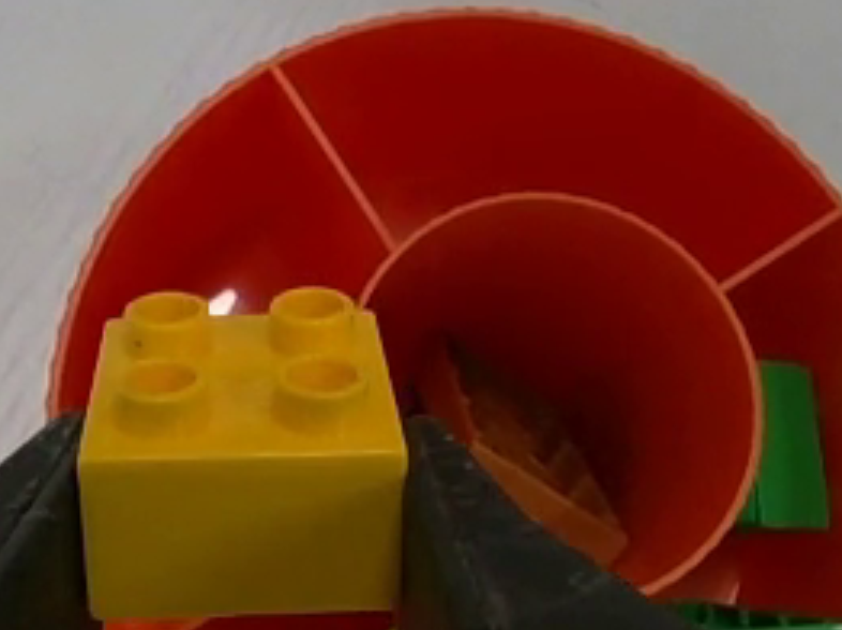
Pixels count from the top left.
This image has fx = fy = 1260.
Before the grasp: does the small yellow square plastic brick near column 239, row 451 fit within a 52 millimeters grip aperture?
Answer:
Yes
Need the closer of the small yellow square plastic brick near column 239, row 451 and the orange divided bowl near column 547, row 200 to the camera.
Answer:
The small yellow square plastic brick
